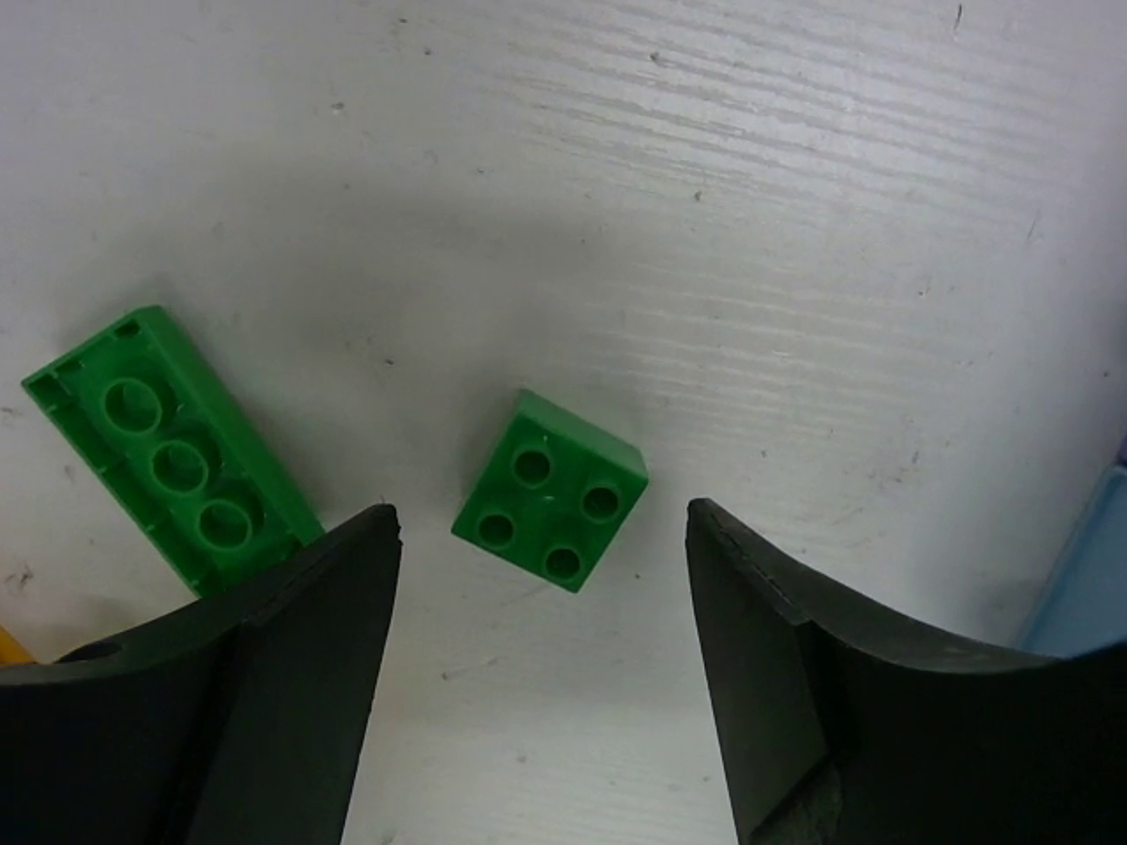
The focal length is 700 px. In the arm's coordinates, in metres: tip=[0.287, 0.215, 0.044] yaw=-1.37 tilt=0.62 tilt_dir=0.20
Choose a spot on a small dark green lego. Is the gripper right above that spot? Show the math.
Small dark green lego: at (560, 483)
Spot straight below the gripper: (542, 517)
Gap right in the image ≈ 0.005 m
Gap up in the image ≈ 0.008 m
Image right, in the arm's axes = (cos(yaw), sin(yaw)) = (cos(-1.37), sin(-1.37)) = (0.199, -0.980)
Image up, in the arm's axes = (-sin(yaw), cos(yaw)) = (0.980, 0.199)
Move = gap right × image right + gap up × image up = 0.005 × (0.199, -0.980) + 0.008 × (0.980, 0.199) = (0.009, -0.003) m
Target = tip + move = (0.287, 0.215) + (0.009, -0.003) = (0.296, 0.212) m
Length of the move = √(0.009² + (-0.003)²) = 0.009 m
Lined up (within 0.02 m)? 0.009 < 0.02, so yes
